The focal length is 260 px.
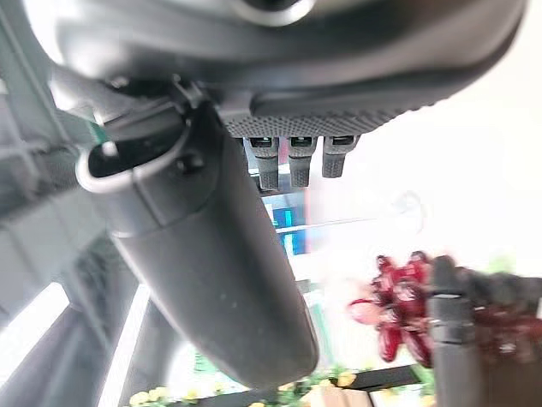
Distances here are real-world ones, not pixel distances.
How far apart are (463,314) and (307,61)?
0.196 m

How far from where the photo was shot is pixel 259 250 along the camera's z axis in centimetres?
7.0

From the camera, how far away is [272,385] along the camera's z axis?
0.305 feet

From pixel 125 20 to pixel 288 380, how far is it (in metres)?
0.113

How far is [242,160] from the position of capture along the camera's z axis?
0.066m

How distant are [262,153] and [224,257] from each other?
0.300ft

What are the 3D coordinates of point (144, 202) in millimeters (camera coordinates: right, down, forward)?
(-25, 0, 52)

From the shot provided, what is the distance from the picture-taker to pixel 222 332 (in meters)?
0.073

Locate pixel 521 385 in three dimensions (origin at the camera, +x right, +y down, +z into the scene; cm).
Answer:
(19.0, 13.8, 18.6)

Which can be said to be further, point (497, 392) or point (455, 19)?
point (497, 392)

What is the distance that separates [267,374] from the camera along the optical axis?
88mm

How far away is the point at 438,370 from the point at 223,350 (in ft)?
0.564

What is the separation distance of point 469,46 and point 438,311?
182 mm

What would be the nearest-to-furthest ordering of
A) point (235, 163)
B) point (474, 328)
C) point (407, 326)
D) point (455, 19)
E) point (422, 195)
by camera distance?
point (455, 19) → point (235, 163) → point (474, 328) → point (407, 326) → point (422, 195)

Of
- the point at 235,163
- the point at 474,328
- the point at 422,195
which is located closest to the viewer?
the point at 235,163

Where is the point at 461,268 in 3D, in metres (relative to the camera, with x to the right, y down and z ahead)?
(0.144, 0.049, 0.193)

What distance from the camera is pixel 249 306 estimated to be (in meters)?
0.072

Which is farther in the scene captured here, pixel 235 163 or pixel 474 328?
pixel 474 328

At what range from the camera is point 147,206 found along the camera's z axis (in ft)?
0.171

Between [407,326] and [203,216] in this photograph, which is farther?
[407,326]

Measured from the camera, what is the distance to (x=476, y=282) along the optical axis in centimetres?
19.1

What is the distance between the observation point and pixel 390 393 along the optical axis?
57.6 cm

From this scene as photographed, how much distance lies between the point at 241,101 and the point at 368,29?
2.6 centimetres
